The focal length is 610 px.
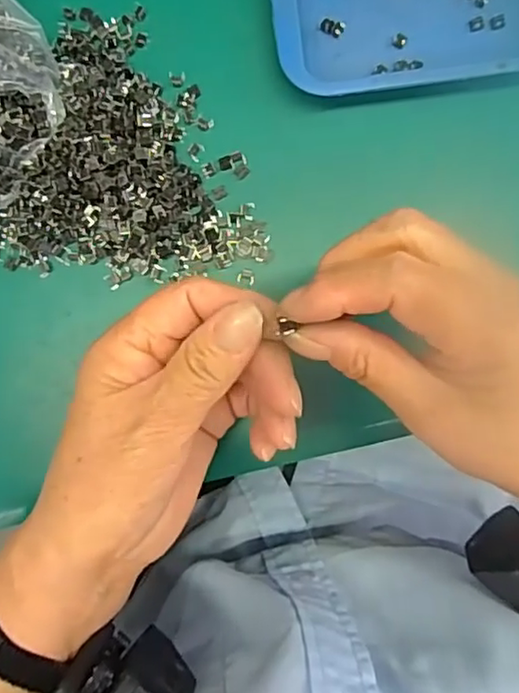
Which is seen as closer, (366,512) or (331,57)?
(331,57)

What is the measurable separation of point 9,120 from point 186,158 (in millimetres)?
93

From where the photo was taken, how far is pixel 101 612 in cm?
25.2

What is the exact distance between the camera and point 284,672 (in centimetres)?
24.4

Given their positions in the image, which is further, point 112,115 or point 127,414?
point 112,115

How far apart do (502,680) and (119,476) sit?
0.559 feet

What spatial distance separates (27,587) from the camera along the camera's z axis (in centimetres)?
23.3

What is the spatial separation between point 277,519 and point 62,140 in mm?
271

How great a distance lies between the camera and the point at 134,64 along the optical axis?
1.033 ft

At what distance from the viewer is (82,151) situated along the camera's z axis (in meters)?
0.30

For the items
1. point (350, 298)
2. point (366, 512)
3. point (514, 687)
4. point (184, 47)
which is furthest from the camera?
point (366, 512)

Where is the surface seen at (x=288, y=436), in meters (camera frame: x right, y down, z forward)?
(0.010, 0.032, 0.235)

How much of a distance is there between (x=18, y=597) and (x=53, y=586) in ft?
0.06

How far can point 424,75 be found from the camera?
29.6 centimetres

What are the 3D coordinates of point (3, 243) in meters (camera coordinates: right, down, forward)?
(-0.138, -0.057, 0.316)

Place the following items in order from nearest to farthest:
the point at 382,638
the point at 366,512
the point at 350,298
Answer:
the point at 350,298, the point at 382,638, the point at 366,512

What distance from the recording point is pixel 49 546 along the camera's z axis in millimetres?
225

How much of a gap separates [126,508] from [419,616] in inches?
6.14

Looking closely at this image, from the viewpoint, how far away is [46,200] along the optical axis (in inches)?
12.20

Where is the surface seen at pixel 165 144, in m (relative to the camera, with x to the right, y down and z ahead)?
(-0.050, -0.108, 0.310)

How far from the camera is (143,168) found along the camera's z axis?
30.5cm

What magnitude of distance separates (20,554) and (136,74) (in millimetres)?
239

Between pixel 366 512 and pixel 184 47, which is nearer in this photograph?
pixel 184 47
